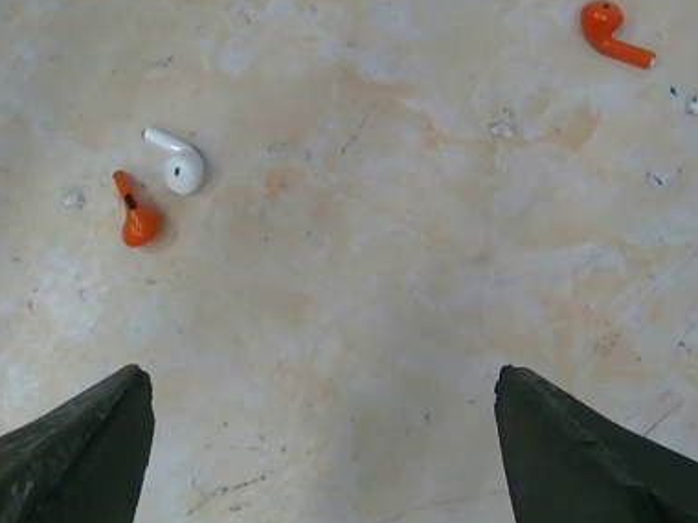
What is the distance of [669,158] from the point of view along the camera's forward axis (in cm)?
26.2

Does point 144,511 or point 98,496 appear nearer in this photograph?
point 98,496

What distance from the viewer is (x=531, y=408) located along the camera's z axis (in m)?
0.12

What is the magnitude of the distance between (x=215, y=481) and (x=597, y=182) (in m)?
0.18

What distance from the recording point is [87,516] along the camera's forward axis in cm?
10.8

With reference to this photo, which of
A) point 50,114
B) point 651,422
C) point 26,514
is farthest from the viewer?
point 50,114

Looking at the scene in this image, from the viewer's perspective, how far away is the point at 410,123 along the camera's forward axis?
27.7cm

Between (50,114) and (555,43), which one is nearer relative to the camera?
(555,43)

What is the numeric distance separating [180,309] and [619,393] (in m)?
0.16

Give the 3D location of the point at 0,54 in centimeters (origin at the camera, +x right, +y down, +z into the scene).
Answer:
(-14.7, -8.8, 30.4)

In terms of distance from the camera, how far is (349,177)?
276 mm

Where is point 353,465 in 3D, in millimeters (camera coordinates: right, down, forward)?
(2, 74, 259)

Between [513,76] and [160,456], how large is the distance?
196mm

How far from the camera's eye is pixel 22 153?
29.6cm

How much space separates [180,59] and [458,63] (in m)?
0.11

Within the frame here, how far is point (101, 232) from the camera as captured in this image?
286 mm

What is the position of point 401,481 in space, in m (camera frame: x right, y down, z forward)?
(0.019, 0.079, 0.256)

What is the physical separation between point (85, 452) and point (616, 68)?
23.7 centimetres

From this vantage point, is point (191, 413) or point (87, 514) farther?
point (191, 413)

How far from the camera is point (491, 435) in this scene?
0.26 m

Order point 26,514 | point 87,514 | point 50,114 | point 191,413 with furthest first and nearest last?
point 50,114
point 191,413
point 87,514
point 26,514

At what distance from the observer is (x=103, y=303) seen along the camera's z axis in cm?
28.1

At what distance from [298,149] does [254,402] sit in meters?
0.10
